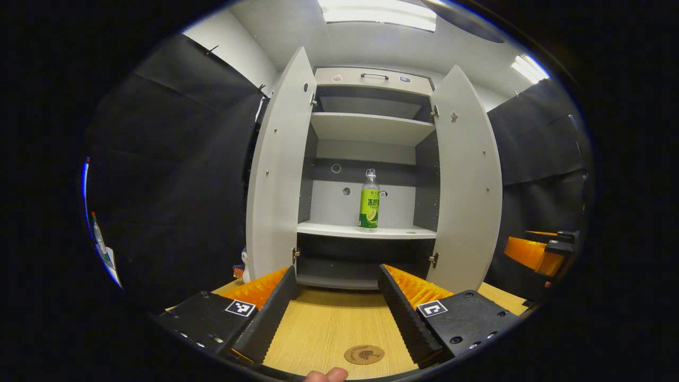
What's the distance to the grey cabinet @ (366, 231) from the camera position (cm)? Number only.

51.8

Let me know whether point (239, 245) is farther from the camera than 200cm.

No.

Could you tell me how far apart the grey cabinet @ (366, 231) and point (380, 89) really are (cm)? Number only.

60.0

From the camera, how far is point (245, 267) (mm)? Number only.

527

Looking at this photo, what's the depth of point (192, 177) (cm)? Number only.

60.9

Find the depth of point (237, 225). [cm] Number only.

92.6

